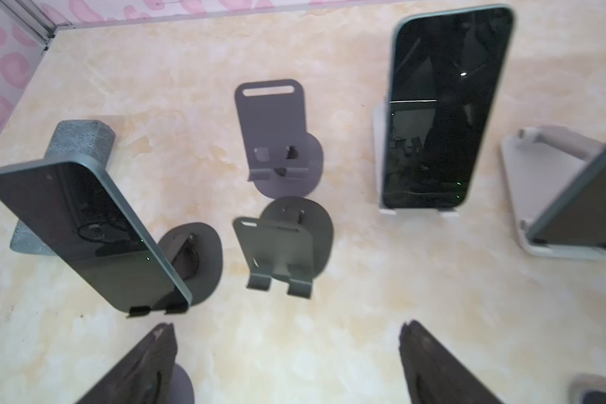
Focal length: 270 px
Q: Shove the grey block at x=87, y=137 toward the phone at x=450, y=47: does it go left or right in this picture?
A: right
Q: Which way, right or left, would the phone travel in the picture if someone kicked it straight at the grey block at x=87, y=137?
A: left
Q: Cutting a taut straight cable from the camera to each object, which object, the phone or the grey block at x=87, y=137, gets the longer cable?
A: the grey block
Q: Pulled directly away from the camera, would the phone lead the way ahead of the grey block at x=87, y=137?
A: no
